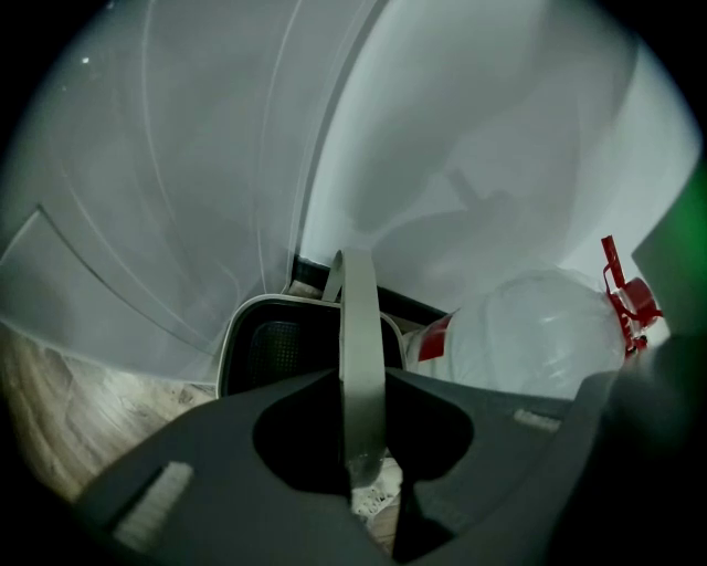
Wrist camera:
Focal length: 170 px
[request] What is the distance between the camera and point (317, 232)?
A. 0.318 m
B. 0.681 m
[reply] A. 0.318 m
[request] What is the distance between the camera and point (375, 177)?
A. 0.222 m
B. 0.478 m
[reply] A. 0.222 m
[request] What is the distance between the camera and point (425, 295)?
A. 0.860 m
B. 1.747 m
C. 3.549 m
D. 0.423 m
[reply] D. 0.423 m
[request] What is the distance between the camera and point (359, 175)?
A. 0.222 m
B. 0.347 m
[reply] A. 0.222 m
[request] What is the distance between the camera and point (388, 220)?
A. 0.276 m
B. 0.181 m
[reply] A. 0.276 m
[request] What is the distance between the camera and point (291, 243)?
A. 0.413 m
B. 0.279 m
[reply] B. 0.279 m
